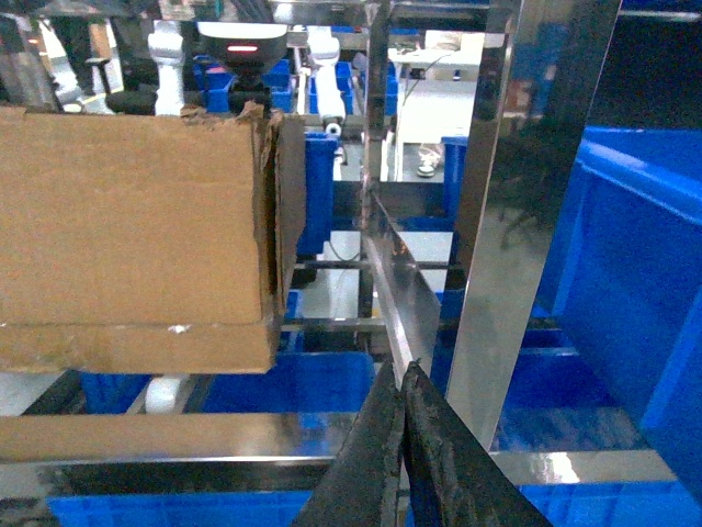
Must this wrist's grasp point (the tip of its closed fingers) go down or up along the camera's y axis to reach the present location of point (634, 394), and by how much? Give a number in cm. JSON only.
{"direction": "down", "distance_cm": 6.4}

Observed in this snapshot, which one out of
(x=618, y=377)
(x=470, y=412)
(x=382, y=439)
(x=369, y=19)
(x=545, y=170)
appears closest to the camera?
(x=382, y=439)

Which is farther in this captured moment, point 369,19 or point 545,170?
point 369,19

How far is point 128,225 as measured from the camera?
0.303 meters

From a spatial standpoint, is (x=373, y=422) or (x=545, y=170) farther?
(x=545, y=170)

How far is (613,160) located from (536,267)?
0.537ft

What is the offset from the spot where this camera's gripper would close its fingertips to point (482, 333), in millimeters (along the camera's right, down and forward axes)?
(55, 9, 128)

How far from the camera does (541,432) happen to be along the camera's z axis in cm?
31.9

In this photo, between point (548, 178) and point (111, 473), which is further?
point (111, 473)

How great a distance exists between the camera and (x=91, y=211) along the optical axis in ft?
0.980

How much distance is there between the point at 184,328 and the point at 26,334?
11.9 cm

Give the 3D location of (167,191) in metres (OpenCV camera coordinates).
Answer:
(-0.131, -0.055, 0.298)

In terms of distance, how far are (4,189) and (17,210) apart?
0.015 m

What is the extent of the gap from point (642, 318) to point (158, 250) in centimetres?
34.2

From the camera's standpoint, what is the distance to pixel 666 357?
0.918 feet

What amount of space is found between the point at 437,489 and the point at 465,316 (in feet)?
0.537

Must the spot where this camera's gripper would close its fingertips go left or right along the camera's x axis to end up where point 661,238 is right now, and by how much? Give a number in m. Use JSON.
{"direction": "right", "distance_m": 0.186}

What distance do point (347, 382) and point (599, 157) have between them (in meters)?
0.634

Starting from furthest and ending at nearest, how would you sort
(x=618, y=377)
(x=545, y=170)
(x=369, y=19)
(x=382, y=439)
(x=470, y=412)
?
1. (x=369, y=19)
2. (x=618, y=377)
3. (x=470, y=412)
4. (x=545, y=170)
5. (x=382, y=439)

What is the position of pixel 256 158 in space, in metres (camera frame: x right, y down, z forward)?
(-0.072, -0.079, 0.305)

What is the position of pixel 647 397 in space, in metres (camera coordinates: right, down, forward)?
(0.196, 0.085, 0.297)

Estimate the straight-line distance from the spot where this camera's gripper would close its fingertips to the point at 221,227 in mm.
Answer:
240

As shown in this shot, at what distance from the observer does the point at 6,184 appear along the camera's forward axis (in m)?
0.291

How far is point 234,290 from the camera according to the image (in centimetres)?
32.5

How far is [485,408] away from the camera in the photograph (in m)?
0.262

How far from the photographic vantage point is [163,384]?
336 mm

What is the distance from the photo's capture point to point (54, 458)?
0.287 m
